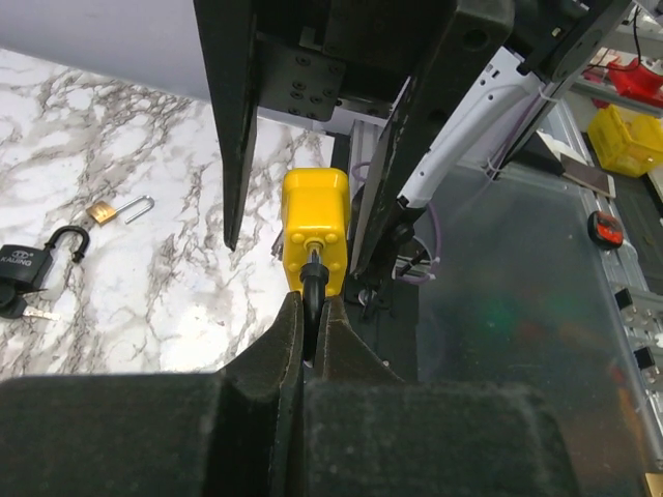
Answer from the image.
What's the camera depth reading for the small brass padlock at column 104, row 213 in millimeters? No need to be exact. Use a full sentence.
The distance between the lens and the small brass padlock at column 104, row 213 is 552 millimeters.
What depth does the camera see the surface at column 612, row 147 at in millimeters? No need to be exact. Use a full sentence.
The depth of the surface at column 612, row 147 is 2488 millimeters.
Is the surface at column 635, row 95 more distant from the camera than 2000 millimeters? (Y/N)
N
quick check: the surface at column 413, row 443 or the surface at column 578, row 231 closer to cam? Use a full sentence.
Depth-wise, of the surface at column 413, row 443 and the surface at column 578, row 231, the nearer is the surface at column 413, row 443.
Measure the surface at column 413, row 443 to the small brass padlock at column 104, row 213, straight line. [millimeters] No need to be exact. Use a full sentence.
The estimated distance from the small brass padlock at column 104, row 213 to the surface at column 413, row 443 is 617 millimeters.
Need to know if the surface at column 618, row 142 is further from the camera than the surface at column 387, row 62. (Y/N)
Y
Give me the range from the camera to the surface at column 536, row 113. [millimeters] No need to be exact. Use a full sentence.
The surface at column 536, row 113 is at a depth of 712 millimeters.
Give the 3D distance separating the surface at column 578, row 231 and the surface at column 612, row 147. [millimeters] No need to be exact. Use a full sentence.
The estimated distance from the surface at column 612, row 147 to the surface at column 578, row 231 is 2186 millimeters.
